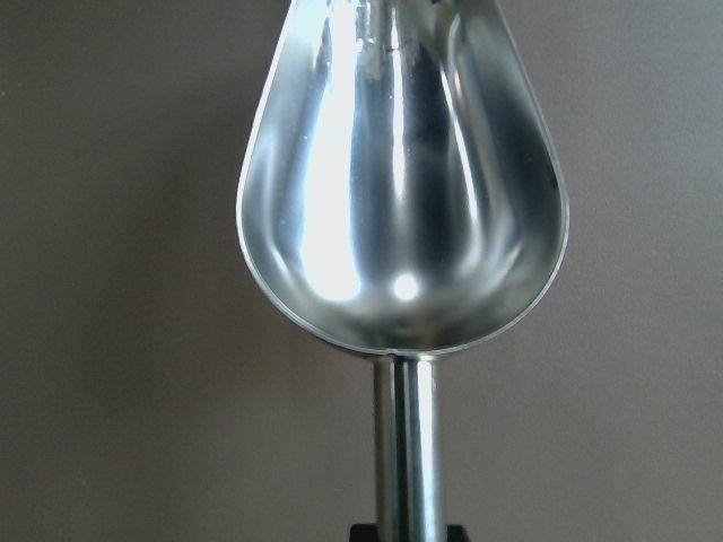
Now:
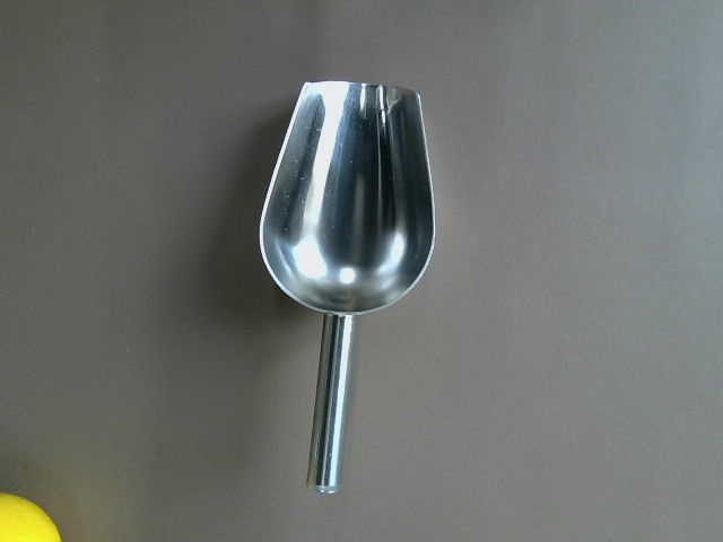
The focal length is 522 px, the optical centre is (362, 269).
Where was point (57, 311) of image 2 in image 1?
out of view
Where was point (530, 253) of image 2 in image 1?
[657, 268]
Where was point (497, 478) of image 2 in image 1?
out of view
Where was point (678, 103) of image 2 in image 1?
out of view
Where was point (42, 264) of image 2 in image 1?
out of view
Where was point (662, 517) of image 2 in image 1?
out of view
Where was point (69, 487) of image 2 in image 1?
out of view
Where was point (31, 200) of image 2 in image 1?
out of view
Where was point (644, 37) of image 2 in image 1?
out of view
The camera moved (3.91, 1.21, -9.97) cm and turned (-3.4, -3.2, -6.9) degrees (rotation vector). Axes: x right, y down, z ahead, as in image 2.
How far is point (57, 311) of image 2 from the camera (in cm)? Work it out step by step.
Match in image 1: out of view, so can't triangulate
Estimated depth ≈ 33.7 cm
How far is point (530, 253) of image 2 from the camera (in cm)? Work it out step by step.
Match in image 1: (657, 268)
Lens distortion: small
Corrected for the turn = (657, 268) rotated by (3.4, 3.2, 6.9) degrees = (696, 275)
Parallax in x = 696 - 530 = 166 px
Pixels from centre = 696 - 362 = 334 px
Depth = (focal length · move right - pixels from centre · move ahead) / parallax = (522 · 3.91 - 334 · (-9.97)) / 166 = (2041.02 - (-3329.98)) / 166 = 5371 / 166 = 32.4 cm
